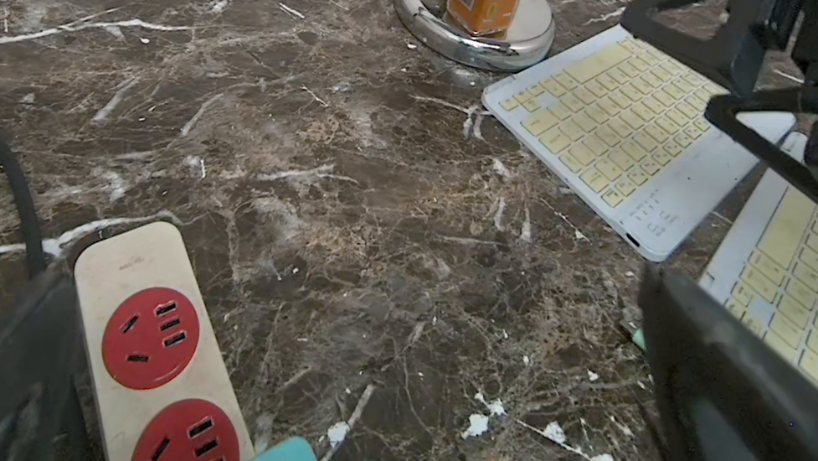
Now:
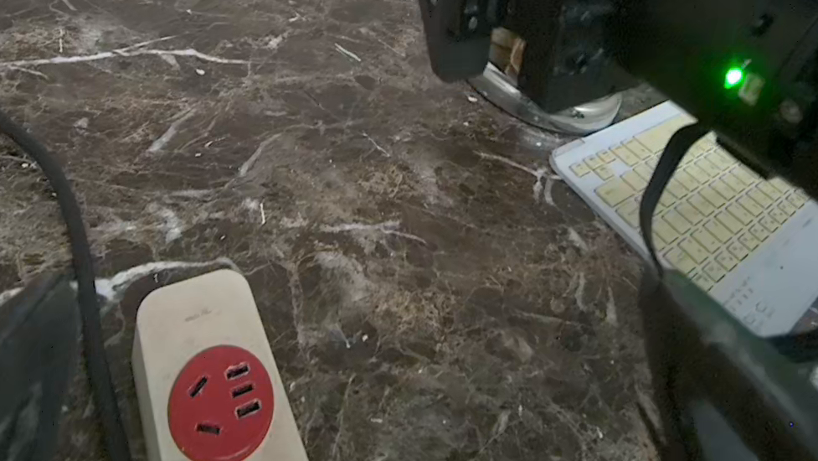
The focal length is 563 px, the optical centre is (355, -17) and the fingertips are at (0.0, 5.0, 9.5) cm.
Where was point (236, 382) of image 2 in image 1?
[164, 318]
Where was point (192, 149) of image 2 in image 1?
[136, 114]
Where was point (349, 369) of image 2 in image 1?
[279, 298]
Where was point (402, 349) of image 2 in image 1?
[329, 278]
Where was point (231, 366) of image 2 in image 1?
[160, 304]
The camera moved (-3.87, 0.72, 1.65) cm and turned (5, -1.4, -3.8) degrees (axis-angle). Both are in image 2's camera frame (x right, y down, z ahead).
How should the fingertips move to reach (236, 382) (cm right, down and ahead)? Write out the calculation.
In image 1: (164, 318)
Lens distortion: small
With the camera's turn undone = (164, 318) rotated by (-5, 1.4, 3.8) degrees = (144, 371)
Shift in x = 144 − 236 = -92 px
Pixels from centre = 144 − 355 = -211 px
Depth = (focal length × move right − pixels from centre × move ahead) ÷ shift = (563 × (-3.87) − (-211) × 1.65) ÷ (-92) = (-2178.81 − (-348.15)) ÷ (-92) = -1830.66 ÷ (-92) = 19.9 cm
Right of the camera ≈ -4.2 cm
Down from the camera ≈ 13.2 cm
From the fingertips = (right, down, depth) − fingertips = (-4.2, 13.2, 19.9) − (0.0, 5.0, 9.5) = (-4.2, 8.2, 10.4) cm
If I closed now, would that point be between the fingertips? no
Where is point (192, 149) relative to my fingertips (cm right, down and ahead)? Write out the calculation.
In image 1: (136, 114)
Lens distortion: small
With the camera's turn undone = (136, 114) rotated by (-5, 1.4, 3.8) degrees = (137, 151)
Shift in x = 137 − 192 = -55 px
Pixels from centre = 137 − 355 = -218 px
Depth = (focal length × move right − pixels from centre × move ahead) ÷ shift = (563 × (-3.87) − (-218) × 1.65) ÷ (-55) = (-2178.81 − (-359.7)) ÷ (-55) = -1819.11 ÷ (-55) = 33.1 cm
Right of the camera ≈ -9.6 cm
Down from the camera ≈ 9.1 cm
From the fingertips = (right, down, depth) − fingertips = (-9.6, 9.1, 33.1) − (0.0, 5.0, 9.5) = (-9.6, 4.1, 23.6) cm
If I closed now, would that point be between the fingertips? no
